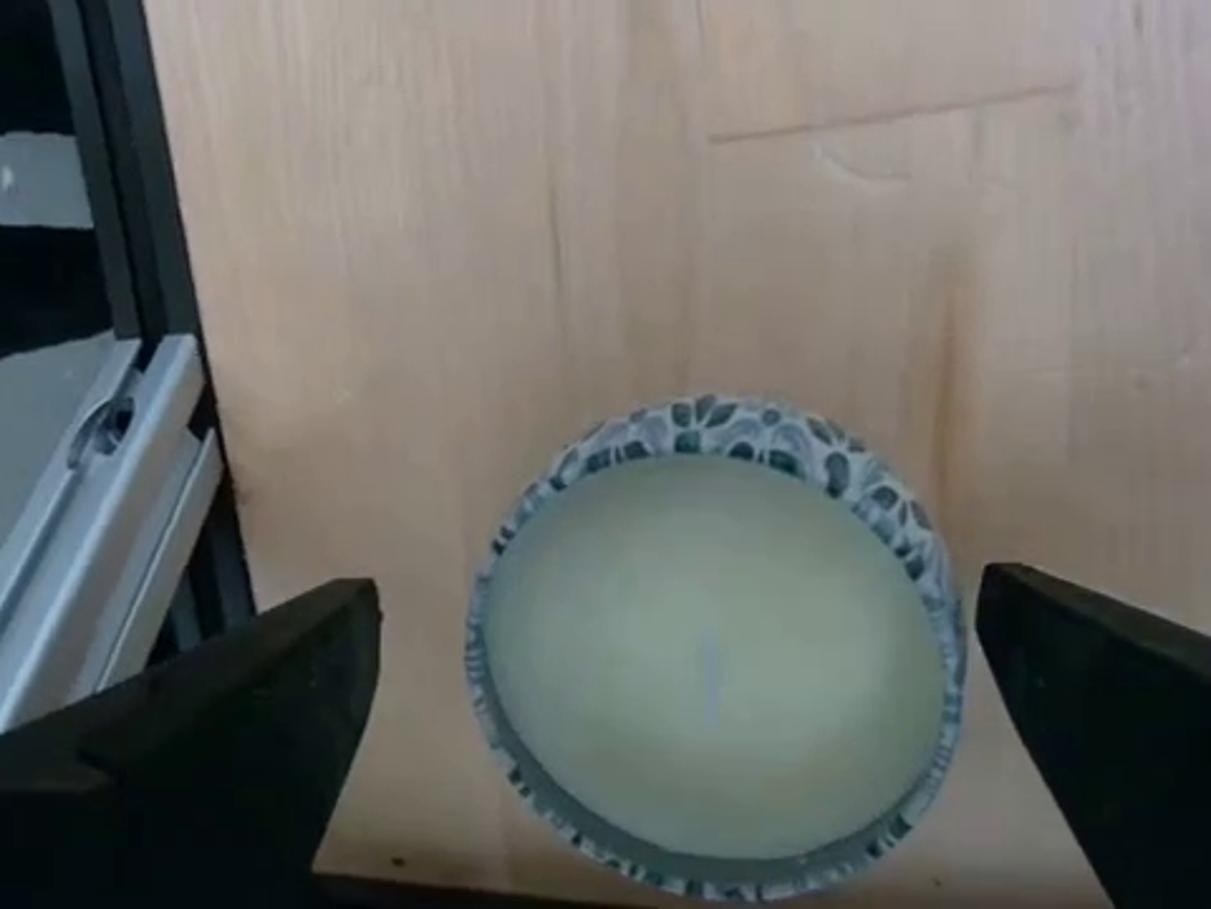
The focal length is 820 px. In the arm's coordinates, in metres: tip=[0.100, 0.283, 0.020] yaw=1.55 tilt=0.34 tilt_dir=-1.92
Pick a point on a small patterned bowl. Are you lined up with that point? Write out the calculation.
Small patterned bowl: pixel (717, 642)
Spot straight below the gripper: (679, 595)
Offset right in the picture ~ 0.006 m
Offset up in the picture ~ -0.003 m
Picture right, in the arm's axes = (cos(yaw), sin(yaw)) = (cos(1.55), sin(1.55)) = (0.021, 1.000)
Picture up, in the arm's axes = (-sin(yaw), cos(yaw)) = (-1.000, 0.021)
Move = offset right * picture right + offset up * picture up = 0.006 * (0.021, 1.000) + (-0.003) * (-1.000, 0.021) = (0.003, 0.006) m
New position = tip + move = (0.100, 0.283) + (0.003, 0.006) = (0.103, 0.289) m
Length of the move = sqrt(0.003**2 + 0.006**2) = 0.007 m
Lined up (within 0.02 m)? 0.007 < 0.02, so yes
